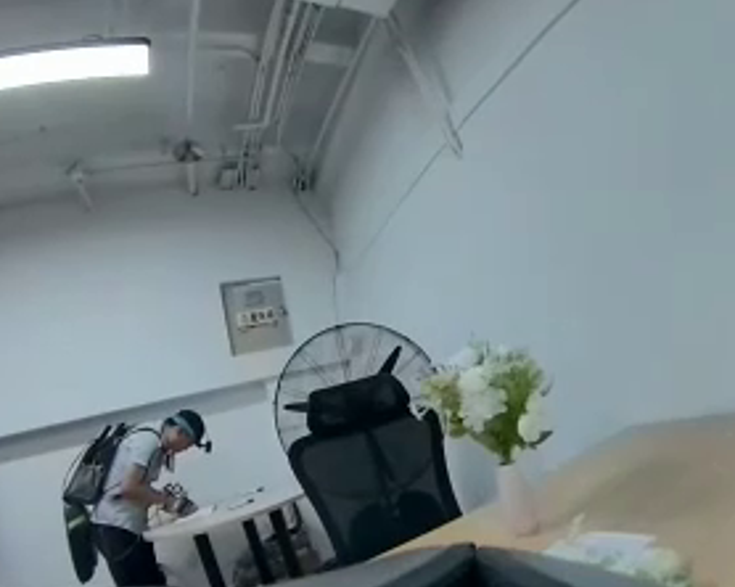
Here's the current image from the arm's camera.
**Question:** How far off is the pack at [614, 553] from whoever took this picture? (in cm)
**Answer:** 28.1

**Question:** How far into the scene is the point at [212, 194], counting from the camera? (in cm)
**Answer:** 329.0

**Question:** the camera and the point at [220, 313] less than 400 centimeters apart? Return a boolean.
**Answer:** True

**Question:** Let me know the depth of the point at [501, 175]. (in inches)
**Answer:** 60.0

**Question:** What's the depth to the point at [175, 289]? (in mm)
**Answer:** 2980

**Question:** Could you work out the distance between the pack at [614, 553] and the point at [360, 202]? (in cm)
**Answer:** 268.0

